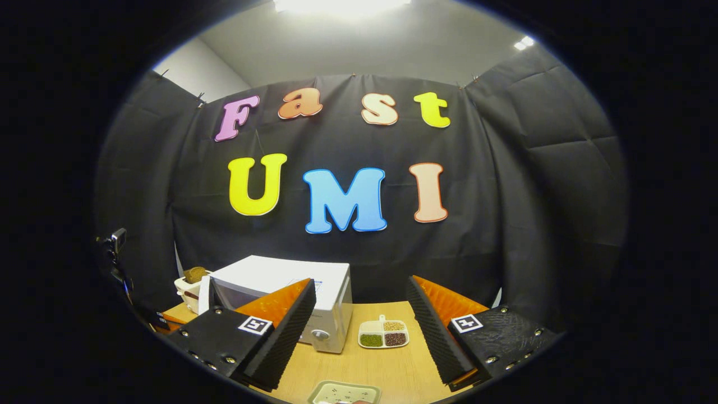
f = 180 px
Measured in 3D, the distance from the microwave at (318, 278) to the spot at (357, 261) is 28.8 cm.
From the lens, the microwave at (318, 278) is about 43.3 cm away.
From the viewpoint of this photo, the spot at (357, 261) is 70.1 cm away.
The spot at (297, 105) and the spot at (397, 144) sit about 51.9 cm from each other.
